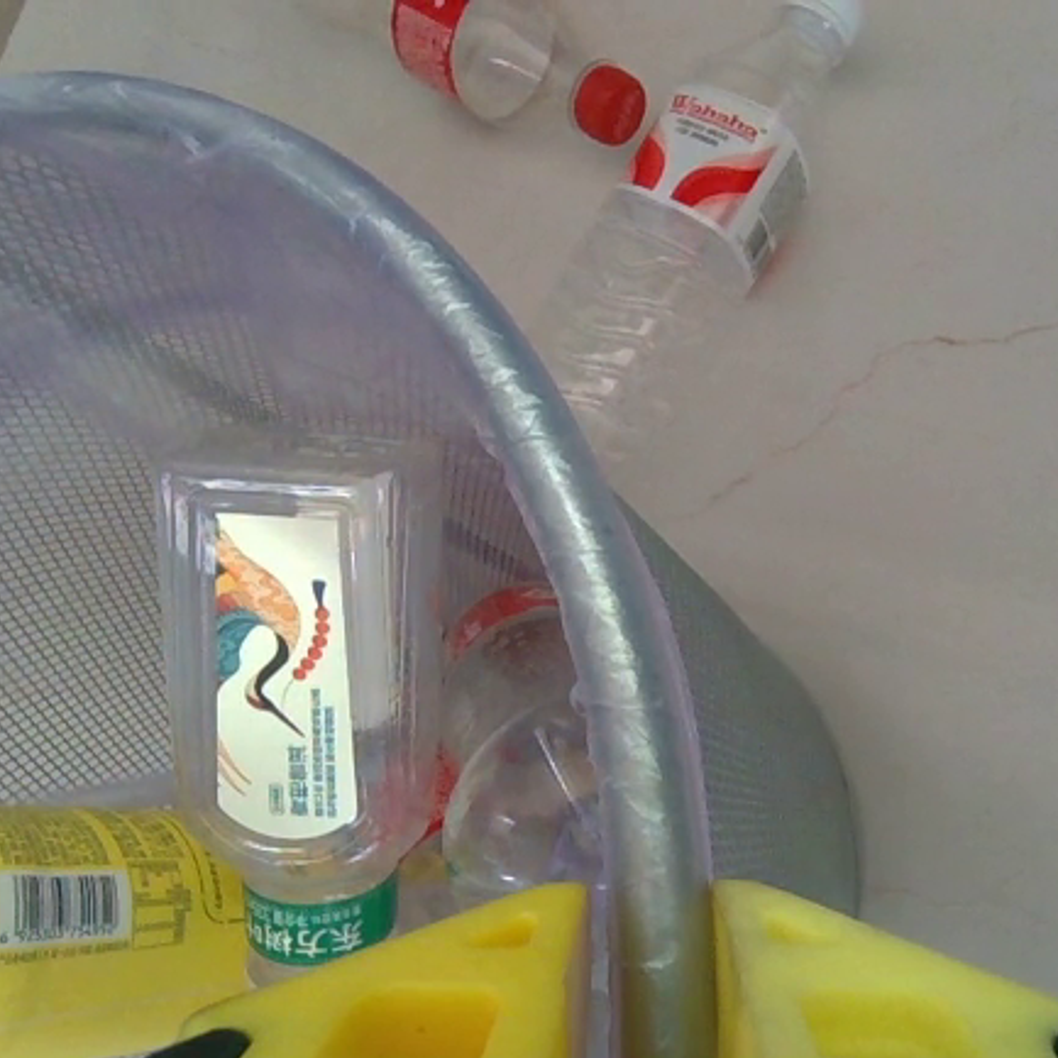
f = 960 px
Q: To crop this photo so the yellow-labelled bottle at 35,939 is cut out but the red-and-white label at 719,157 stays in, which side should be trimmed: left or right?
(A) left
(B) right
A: A
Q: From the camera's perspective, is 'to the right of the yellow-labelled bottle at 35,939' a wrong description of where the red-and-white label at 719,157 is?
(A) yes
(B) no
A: B
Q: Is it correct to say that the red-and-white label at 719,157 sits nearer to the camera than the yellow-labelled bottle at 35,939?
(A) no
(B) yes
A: A
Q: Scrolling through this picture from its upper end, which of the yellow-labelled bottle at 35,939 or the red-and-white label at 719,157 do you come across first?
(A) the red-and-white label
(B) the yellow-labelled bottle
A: A
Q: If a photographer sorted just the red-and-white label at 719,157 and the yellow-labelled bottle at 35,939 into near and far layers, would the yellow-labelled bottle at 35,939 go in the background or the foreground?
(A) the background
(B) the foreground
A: B
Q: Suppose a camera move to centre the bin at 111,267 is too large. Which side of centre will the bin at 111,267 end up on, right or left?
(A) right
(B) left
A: A
